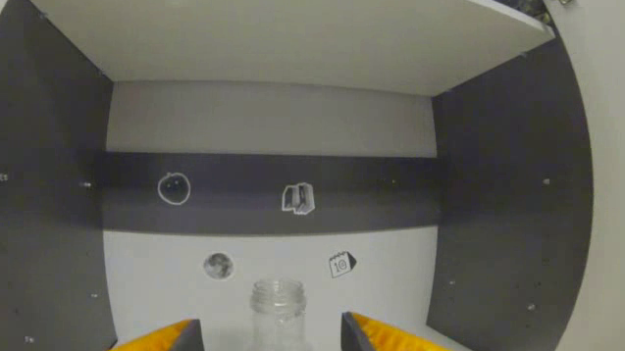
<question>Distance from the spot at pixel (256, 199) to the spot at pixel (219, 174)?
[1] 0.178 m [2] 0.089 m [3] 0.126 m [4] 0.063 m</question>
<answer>[4] 0.063 m</answer>
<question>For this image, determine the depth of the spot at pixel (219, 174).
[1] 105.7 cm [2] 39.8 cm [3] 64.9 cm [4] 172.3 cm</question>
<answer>[2] 39.8 cm</answer>
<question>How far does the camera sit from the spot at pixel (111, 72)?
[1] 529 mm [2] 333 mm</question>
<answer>[2] 333 mm</answer>
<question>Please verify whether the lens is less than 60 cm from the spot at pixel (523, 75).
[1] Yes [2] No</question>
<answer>[1] Yes</answer>
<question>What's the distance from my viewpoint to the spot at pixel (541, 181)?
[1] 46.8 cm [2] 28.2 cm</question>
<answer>[2] 28.2 cm</answer>
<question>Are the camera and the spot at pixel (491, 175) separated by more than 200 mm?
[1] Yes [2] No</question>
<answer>[1] Yes</answer>
